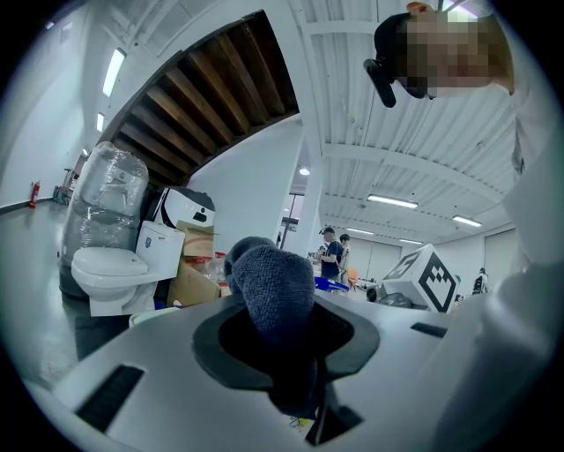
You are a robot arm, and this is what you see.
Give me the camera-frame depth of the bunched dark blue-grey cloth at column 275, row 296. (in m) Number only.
0.06
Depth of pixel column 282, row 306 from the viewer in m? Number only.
0.06
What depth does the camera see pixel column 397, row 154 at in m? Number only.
1.55
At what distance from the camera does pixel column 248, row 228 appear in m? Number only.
1.32
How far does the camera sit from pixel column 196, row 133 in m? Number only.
1.28
